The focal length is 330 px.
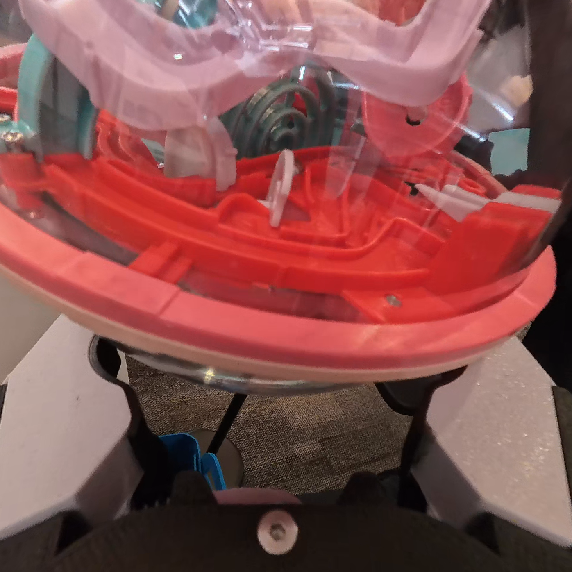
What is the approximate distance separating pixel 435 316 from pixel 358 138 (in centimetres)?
3.3

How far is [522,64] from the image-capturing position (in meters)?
0.058

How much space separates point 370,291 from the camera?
0.187ft

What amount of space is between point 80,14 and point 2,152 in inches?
0.99

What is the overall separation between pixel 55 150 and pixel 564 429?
0.359 ft

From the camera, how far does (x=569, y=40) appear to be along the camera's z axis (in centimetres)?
6.5

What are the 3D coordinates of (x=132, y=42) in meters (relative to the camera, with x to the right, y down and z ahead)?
(-0.023, -0.036, 0.051)

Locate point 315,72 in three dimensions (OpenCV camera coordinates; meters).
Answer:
(0.004, -0.033, 0.054)

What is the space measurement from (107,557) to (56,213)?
5.3 centimetres

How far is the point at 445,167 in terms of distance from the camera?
60 millimetres

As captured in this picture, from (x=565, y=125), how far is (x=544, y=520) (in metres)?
0.070

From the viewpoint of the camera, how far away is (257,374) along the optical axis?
0.218 feet

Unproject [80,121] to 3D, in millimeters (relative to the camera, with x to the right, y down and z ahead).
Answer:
(-33, -26, 54)

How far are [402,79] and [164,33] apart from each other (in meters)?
0.037

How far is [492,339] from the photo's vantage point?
0.200ft

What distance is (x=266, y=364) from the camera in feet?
0.172

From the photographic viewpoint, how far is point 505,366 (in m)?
0.083

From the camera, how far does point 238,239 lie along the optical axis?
0.057m
